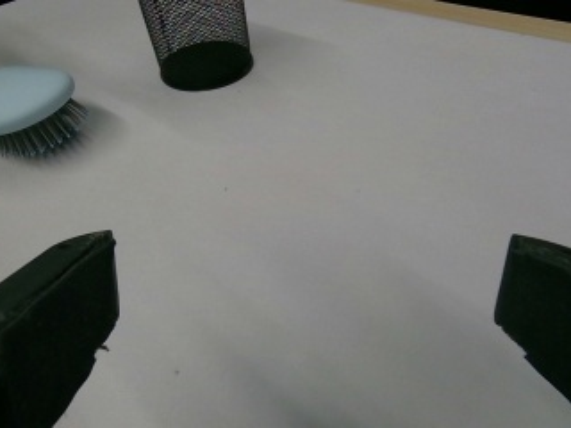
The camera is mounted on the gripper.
Which one is farther, camera-wise: the surface at (461, 152) or the surface at (493, 239)? -> the surface at (461, 152)
The surface at (496, 234) is how far from the camera? Answer in m. -> around 0.195 meters
Q: distance between the surface at (461, 152) and the surface at (355, 339)? Answer in m. -> around 0.139 meters
Using depth, how far is the surface at (496, 234) from the surface at (493, 239)? Answer in m. -> around 0.004 meters
whats closer to the camera the surface at (355, 339) or the surface at (6, 271) -> the surface at (355, 339)
Give me the depth of the surface at (505, 305). Answer in m. -> around 0.087 meters
